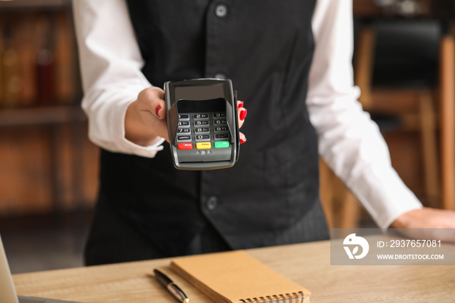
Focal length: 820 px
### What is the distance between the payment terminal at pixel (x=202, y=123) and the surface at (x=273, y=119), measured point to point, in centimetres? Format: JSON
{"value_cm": 33.1}

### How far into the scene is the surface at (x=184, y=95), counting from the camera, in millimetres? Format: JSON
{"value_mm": 1021}

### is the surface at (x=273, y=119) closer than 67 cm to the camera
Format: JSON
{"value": false}

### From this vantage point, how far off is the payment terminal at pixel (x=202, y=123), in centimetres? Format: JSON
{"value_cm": 105.9}

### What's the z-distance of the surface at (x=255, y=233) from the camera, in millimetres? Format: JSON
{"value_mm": 1408}

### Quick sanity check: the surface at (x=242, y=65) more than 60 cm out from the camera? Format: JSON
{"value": true}

